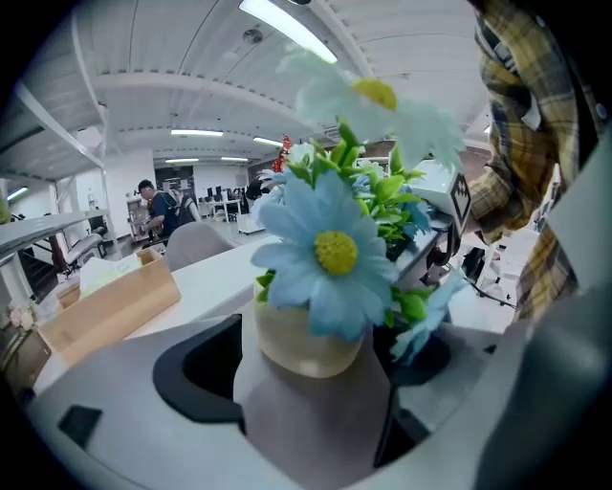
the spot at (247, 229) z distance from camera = 10.4 ft
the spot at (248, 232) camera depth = 10.5 ft
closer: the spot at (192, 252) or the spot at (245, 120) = the spot at (192, 252)
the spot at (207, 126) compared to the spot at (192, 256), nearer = the spot at (192, 256)
